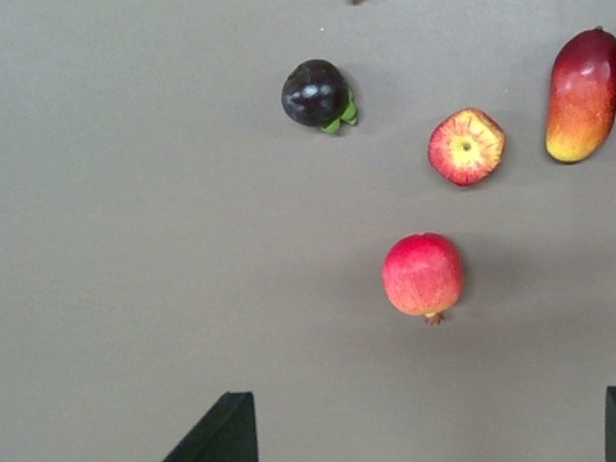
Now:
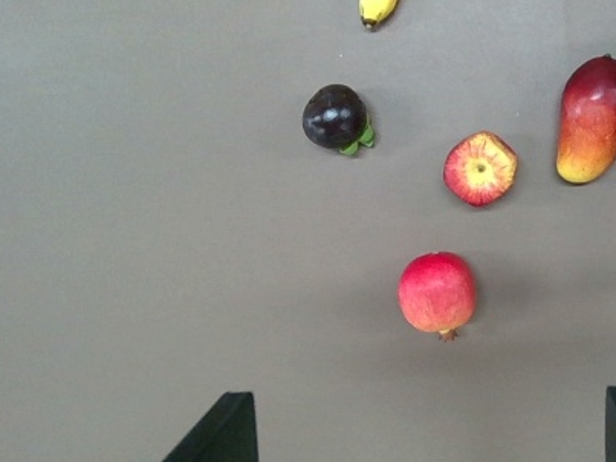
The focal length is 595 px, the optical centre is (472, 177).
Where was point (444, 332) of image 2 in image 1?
[430, 315]
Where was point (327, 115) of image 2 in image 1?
[307, 91]
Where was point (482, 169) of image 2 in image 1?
[467, 147]
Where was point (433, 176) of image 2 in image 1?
[418, 155]
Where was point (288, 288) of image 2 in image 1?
[270, 270]
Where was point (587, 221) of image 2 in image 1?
[578, 200]
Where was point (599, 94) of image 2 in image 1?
[590, 68]
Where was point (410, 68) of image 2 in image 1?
[394, 42]
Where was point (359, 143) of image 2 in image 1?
[342, 120]
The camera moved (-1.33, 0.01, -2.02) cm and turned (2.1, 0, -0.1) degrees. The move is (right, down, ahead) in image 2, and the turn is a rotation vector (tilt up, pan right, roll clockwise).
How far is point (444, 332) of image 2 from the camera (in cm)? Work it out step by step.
Match in image 1: (430, 315)
Lens distortion: small
With the camera's turn undone = (430, 315) rotated by (-2.1, 0, 0.1) degrees = (429, 338)
Disparity in x = 429 - 444 = -15 px
Pixels from centre = 429 - 472 = -43 px
Depth = (focal length * move right - pixels from centre * move ahead) / disparity = (595 * (-1.33) - (-43) * (-2.02)) / (-15) = (-791.35 - 86.86) / (-15) = -878.21 / (-15) = 58.5 cm
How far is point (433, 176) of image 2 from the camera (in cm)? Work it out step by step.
Match in image 1: (418, 155)
Lens distortion: small
With the camera's turn undone = (418, 155) rotated by (-2.1, 0, 0.1) degrees = (418, 177)
Disparity in x = 418 - 433 = -15 px
Pixels from centre = 418 - 472 = -54 px
Depth = (focal length * move right - pixels from centre * move ahead) / disparity = (595 * (-1.33) - (-54) * (-2.02)) / (-15) = (-791.35 - 109.08) / (-15) = -900.43 / (-15) = 60.0 cm
